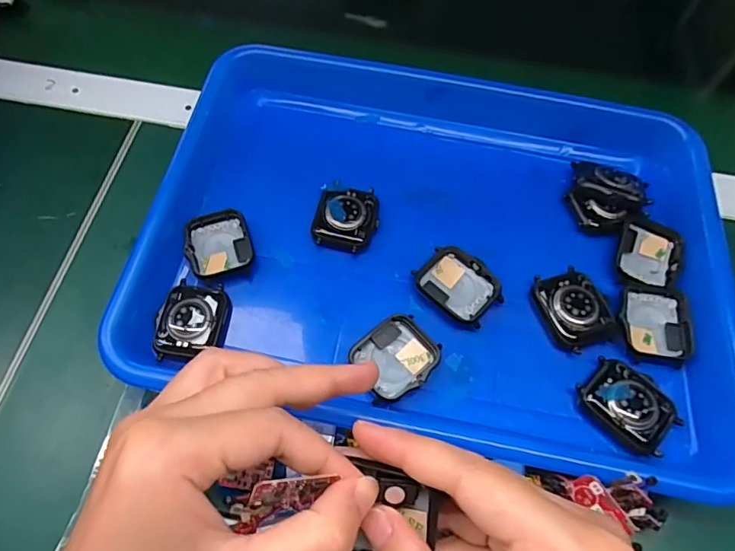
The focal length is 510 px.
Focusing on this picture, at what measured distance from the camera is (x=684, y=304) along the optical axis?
303 millimetres

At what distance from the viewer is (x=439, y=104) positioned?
1.183ft

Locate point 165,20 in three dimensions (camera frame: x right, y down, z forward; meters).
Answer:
(-0.614, -0.773, 1.507)

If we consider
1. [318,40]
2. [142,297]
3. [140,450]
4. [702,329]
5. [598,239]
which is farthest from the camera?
[318,40]

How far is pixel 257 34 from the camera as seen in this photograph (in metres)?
1.89

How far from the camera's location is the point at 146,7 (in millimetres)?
1415

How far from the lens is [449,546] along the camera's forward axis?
192mm

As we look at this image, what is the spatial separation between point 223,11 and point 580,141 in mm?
1738

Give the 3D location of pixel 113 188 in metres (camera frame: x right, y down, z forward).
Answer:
(-0.176, -0.060, 0.341)

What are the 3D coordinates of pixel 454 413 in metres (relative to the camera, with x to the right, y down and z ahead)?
(0.044, 0.072, 0.270)

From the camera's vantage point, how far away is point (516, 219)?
33.3cm

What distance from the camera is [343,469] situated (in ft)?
0.56

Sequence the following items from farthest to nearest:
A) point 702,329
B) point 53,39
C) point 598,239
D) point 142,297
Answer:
point 53,39, point 598,239, point 702,329, point 142,297

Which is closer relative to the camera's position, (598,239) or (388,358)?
(388,358)

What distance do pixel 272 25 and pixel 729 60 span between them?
4.910 feet

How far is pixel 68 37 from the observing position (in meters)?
1.25

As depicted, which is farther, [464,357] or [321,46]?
[321,46]

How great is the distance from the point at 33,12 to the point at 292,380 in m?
1.42

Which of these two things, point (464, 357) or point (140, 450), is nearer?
point (140, 450)

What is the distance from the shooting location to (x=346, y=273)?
304 millimetres

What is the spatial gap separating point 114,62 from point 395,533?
1604 mm

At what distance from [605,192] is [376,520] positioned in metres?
0.25

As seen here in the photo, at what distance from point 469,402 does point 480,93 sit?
0.694 feet
